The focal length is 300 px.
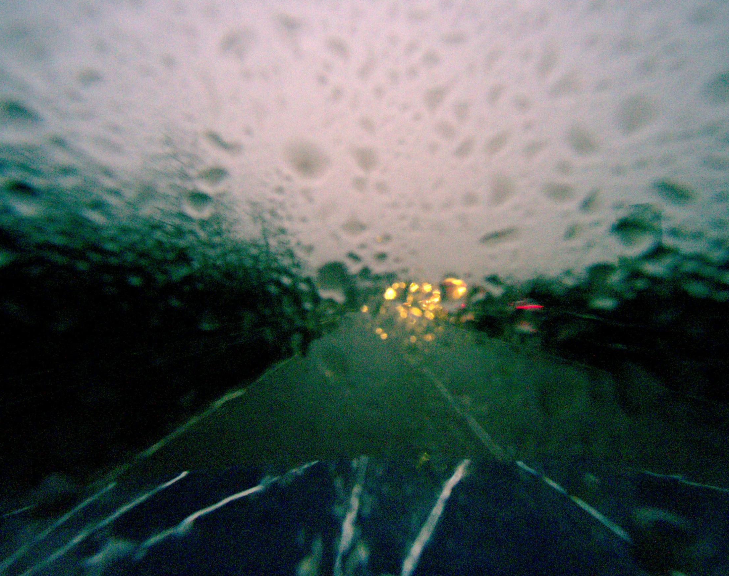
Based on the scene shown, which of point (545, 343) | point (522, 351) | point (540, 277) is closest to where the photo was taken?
point (522, 351)

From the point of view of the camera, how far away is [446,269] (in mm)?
3387

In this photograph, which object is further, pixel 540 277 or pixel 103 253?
pixel 540 277

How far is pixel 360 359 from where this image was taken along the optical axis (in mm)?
9261

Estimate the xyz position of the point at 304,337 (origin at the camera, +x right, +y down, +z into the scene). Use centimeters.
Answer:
(-309, 259, 1542)

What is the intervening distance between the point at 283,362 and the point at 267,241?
3803cm

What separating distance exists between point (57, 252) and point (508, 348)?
2254 centimetres

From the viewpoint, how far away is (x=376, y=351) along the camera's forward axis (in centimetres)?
1036

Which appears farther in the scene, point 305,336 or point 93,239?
point 93,239

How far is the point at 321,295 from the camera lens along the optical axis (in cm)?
5987

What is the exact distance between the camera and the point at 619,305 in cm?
2463

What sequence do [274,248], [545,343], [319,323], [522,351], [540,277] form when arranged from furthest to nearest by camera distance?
[540,277], [274,248], [319,323], [545,343], [522,351]

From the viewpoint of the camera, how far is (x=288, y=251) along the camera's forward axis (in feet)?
141

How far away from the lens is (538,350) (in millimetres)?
9814

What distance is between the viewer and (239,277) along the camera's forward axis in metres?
42.1

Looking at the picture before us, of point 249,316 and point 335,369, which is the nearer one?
point 335,369

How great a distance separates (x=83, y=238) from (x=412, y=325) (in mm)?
21442

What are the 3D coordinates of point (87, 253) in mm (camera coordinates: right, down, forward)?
(-16125, -1973, 17799)

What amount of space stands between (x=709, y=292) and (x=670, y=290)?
1.76 meters

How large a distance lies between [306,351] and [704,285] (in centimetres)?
2440

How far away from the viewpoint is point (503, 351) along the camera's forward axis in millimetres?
10080

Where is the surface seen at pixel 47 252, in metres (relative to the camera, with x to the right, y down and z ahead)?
(-17.60, -1.97, 16.98)

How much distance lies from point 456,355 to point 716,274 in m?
20.4
